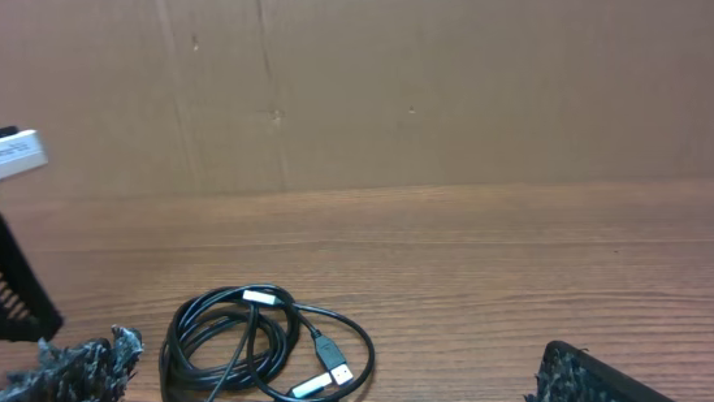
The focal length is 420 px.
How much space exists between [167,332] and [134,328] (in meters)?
0.035

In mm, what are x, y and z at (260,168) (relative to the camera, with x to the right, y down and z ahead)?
(-148, -50, 641)

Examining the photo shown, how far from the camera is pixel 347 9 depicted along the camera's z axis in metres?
0.546

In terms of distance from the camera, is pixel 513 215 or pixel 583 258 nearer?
pixel 583 258

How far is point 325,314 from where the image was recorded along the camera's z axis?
1.246ft

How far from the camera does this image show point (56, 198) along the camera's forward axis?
68.6cm

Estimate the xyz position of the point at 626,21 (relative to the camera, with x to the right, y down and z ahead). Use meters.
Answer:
(0.329, -0.220, 0.532)

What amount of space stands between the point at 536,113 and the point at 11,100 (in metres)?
0.780

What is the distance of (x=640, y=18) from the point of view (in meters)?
0.530

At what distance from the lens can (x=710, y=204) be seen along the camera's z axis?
1.715 ft

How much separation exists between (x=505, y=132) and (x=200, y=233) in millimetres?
436

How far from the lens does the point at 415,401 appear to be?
0.971ft

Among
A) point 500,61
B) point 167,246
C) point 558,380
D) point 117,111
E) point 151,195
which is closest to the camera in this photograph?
point 558,380

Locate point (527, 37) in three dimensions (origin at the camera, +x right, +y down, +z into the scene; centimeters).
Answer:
(21.6, -20.8, 54.6)

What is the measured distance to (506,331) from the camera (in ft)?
1.154

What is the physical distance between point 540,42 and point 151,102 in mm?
544

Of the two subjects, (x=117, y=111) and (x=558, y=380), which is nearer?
(x=558, y=380)

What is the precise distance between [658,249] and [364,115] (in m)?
0.378

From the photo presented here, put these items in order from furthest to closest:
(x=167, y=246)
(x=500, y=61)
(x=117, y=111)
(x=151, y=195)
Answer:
(x=151, y=195)
(x=117, y=111)
(x=500, y=61)
(x=167, y=246)

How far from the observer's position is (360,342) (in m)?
0.350

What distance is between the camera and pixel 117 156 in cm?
64.8

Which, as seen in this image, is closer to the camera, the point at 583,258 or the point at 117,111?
the point at 583,258

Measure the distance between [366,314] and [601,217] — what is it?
12.70 inches
